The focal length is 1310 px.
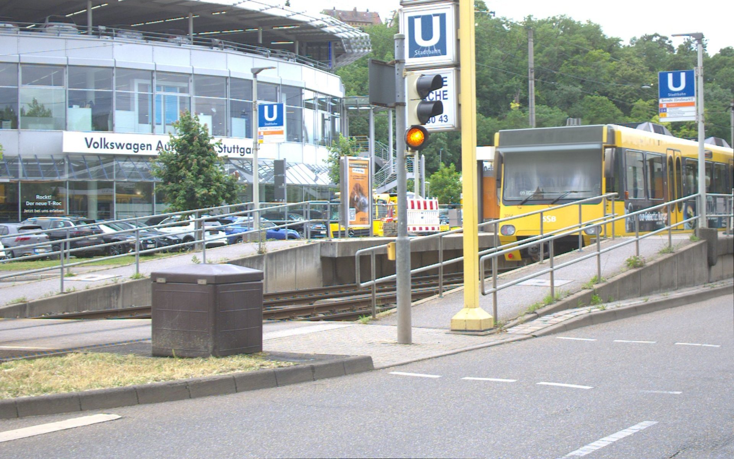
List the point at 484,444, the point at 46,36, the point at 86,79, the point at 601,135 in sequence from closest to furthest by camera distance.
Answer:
the point at 484,444 → the point at 601,135 → the point at 46,36 → the point at 86,79

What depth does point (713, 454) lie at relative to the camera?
8.23 metres

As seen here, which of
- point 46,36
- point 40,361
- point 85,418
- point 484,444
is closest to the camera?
point 484,444

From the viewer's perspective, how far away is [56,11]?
234ft

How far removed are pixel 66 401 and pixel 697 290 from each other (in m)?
16.3

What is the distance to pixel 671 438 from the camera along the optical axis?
872cm

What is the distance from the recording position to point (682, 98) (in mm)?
26016

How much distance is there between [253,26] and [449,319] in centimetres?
6327

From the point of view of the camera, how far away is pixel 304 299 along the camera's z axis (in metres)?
23.6

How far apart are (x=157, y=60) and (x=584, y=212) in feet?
134

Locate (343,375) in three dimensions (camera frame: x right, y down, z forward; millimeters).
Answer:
(-181, 1308, 11470)

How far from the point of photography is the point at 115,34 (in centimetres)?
6504

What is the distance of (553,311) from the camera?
56.9 feet

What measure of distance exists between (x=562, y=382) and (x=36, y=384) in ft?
14.8

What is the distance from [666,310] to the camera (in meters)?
20.1

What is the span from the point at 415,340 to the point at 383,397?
399cm

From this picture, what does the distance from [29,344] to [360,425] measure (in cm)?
638

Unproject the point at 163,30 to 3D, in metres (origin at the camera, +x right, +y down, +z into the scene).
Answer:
(-10.29, -9.86, 66.84)

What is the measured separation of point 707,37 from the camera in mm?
25739

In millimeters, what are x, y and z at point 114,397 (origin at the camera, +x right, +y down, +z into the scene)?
(-1802, 1241, 9447)

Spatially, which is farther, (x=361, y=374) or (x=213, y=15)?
(x=213, y=15)

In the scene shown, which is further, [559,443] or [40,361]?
[40,361]

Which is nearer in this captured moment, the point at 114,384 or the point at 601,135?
the point at 114,384
